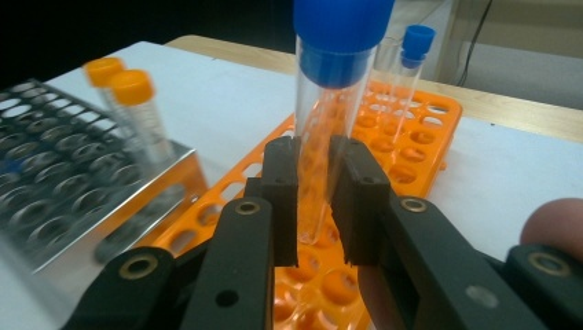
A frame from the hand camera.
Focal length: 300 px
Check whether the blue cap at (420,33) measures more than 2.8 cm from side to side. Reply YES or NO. NO
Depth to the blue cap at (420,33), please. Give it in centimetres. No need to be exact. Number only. 17
